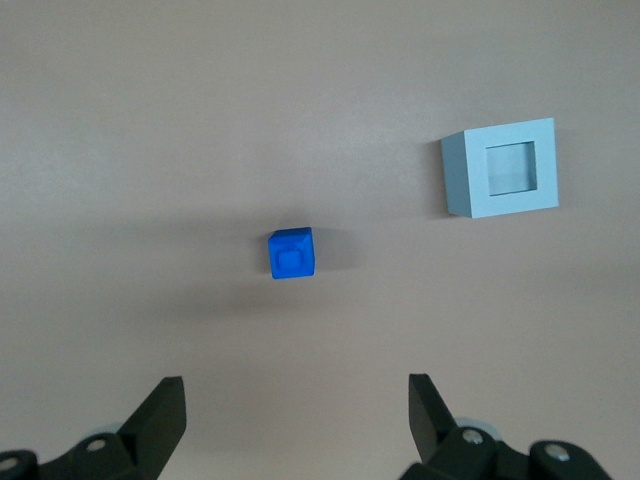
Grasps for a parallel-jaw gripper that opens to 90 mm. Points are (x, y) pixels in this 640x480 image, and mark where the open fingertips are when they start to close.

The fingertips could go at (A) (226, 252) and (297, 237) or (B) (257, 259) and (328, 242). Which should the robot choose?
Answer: B

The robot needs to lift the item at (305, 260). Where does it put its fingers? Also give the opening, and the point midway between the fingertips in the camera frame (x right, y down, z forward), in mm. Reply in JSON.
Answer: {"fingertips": [[263, 256], [322, 250]], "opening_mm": 66, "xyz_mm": [-36, 15, 437]}

